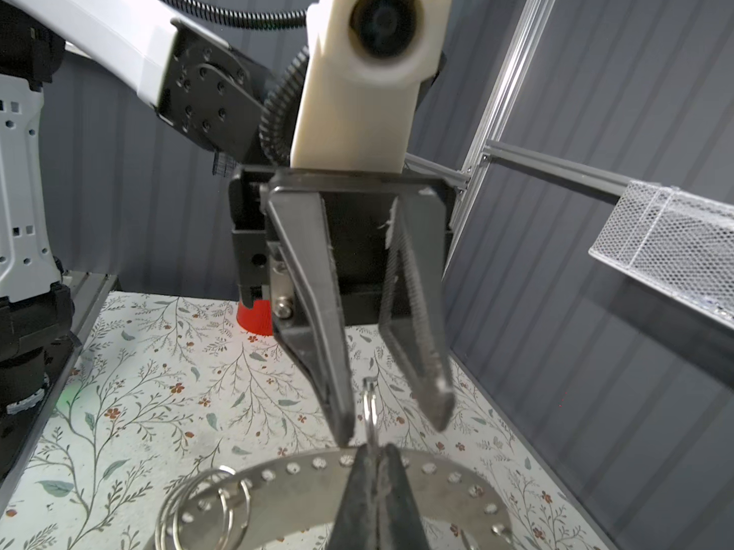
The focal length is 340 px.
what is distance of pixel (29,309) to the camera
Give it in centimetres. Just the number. 36.0
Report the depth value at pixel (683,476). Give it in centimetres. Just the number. 45.6
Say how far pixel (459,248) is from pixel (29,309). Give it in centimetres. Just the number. 82.2
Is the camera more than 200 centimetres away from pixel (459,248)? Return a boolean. False
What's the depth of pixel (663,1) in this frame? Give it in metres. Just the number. 0.538
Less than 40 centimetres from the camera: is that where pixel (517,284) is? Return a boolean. False
